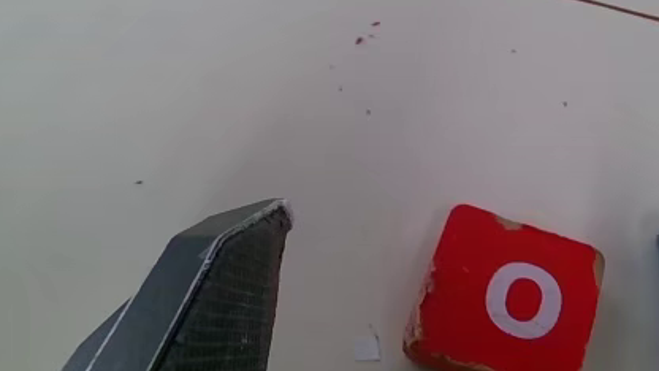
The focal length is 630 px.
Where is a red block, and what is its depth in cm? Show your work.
Pixel: (502, 319)
Edges: (428, 276), (588, 336)
Size in the image = sqrt((588 - 428)**2 + (336 - 276)**2) = 171 px
Real size ~ 3.2 cm
Distance from the camera = focal length * real size / size in the image = 630 * 3.2 / 171 = 11.8 cm
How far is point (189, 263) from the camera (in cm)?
7.2
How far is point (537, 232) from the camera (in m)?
0.124
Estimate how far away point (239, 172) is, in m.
0.139
